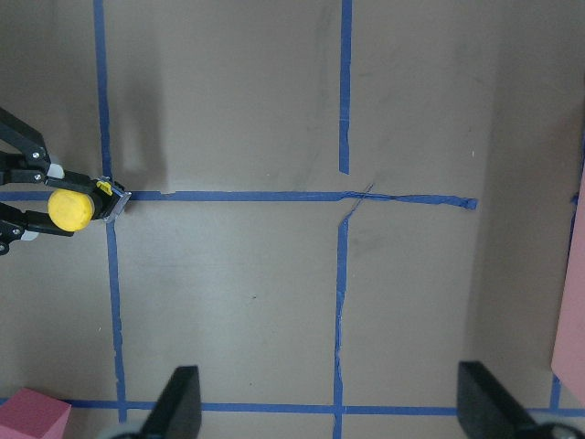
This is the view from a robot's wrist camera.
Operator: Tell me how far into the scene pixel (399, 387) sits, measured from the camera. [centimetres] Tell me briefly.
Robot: Pixel (399, 387) has a depth from the camera of 45.9 cm.
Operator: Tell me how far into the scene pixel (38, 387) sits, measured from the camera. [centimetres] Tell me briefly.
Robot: Pixel (38, 387) has a depth from the camera of 47.3 cm.
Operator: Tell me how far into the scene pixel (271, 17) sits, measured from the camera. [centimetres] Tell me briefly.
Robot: Pixel (271, 17) has a depth from the camera of 40.5 cm.
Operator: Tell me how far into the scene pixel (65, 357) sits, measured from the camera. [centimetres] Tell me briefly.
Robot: Pixel (65, 357) has a depth from the camera of 46.7 cm.
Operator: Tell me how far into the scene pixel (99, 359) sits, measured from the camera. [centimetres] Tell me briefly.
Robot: Pixel (99, 359) has a depth from the camera of 46.6 cm.
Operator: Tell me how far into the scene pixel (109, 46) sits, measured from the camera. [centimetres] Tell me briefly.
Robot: Pixel (109, 46) has a depth from the camera of 41.4 cm.
